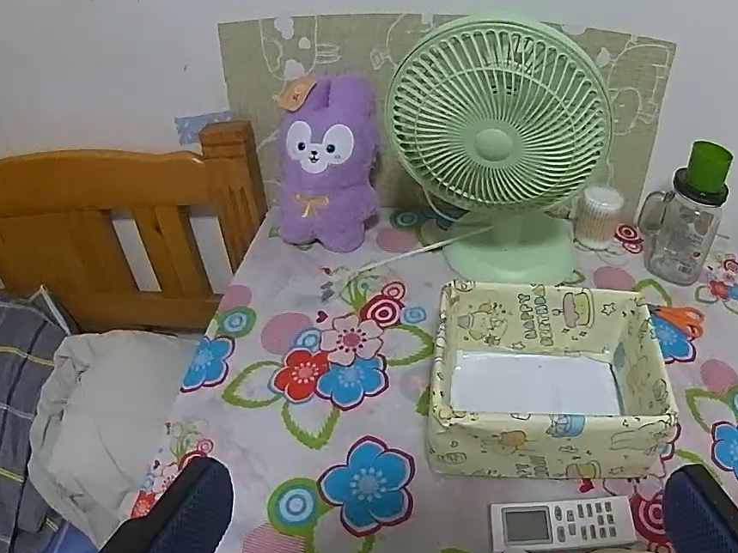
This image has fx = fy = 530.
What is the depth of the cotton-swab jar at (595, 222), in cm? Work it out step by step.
Actual span ≈ 8.9 cm
Endpoints: (589, 248), (604, 186)
Apparent span = √((604 - 589)² + (248 - 186)²) = 64 px
Depth = focal length × actual span / apparent span = 530 × 8.9 / 64 = 73.7 cm
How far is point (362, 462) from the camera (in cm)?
46.6
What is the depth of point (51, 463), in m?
0.505
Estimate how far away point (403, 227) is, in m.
0.735
